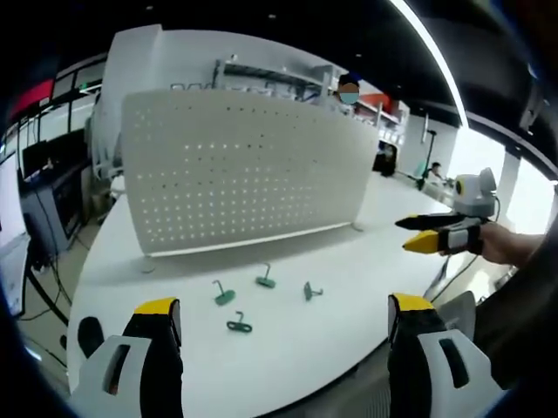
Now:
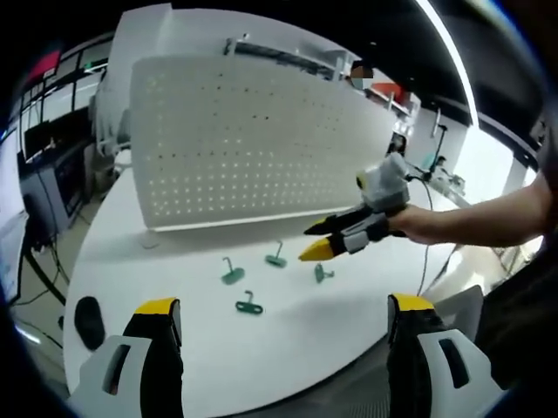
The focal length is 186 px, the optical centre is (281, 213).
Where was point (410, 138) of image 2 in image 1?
[401, 146]
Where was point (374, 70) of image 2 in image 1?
[361, 82]
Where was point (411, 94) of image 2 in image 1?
[400, 102]
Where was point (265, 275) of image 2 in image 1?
[255, 296]
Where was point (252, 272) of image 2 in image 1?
[242, 293]
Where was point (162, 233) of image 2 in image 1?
[157, 259]
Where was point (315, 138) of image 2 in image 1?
[298, 162]
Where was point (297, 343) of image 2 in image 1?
[287, 359]
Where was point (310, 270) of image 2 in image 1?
[300, 289]
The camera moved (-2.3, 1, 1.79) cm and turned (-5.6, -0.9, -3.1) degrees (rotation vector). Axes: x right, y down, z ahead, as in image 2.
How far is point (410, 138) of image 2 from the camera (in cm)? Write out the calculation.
In image 1: (401, 146)
Lens distortion: too large to triangulate
Depth ≈ 381.7 cm
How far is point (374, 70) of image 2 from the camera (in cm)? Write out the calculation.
In image 1: (361, 82)
Lens distortion: too large to triangulate
Depth ≈ 266.1 cm
